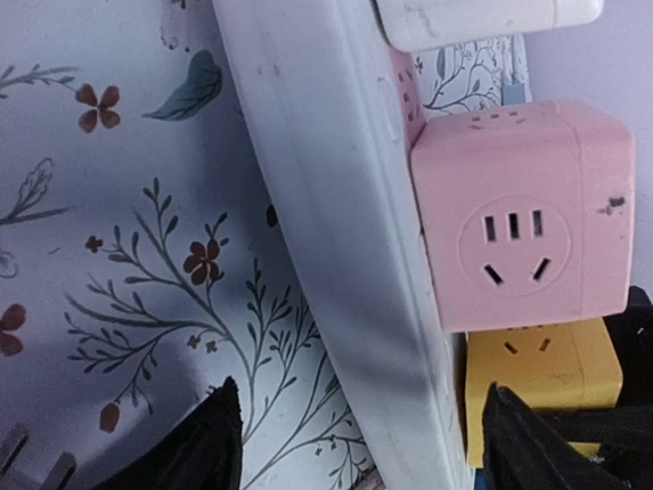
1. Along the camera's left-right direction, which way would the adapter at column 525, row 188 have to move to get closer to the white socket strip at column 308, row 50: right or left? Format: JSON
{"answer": "left"}
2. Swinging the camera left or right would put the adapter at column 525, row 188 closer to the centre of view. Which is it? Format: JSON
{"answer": "right"}
